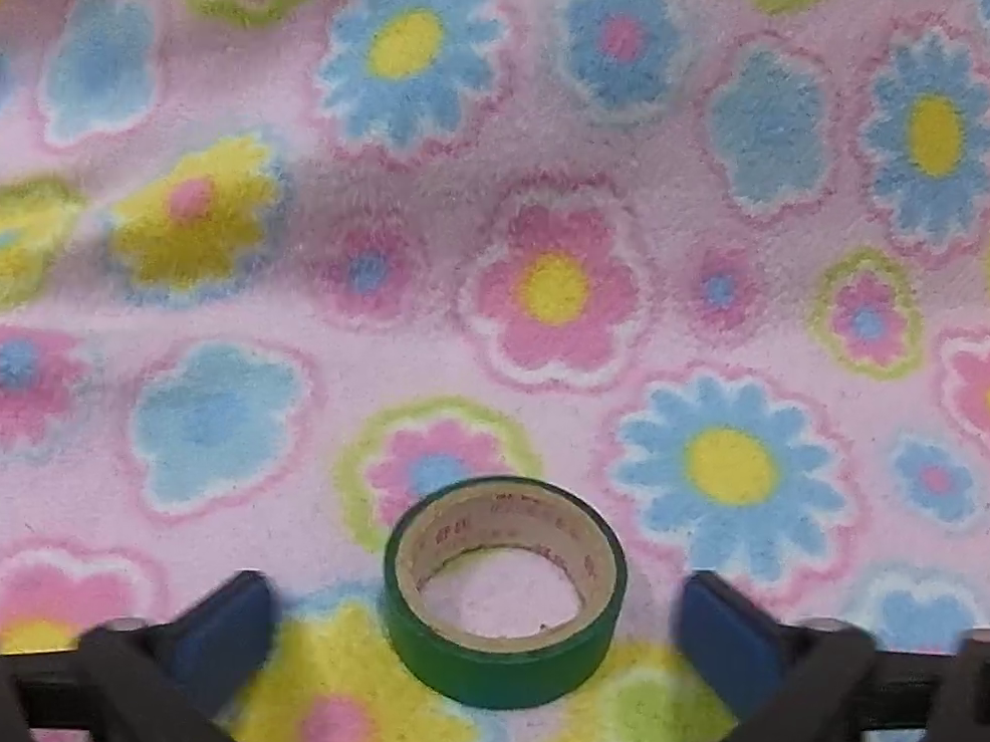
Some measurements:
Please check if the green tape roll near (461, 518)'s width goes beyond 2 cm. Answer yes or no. yes
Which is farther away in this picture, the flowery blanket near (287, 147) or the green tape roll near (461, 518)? flowery blanket
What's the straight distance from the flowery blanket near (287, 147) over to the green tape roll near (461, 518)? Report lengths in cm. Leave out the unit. 13.0
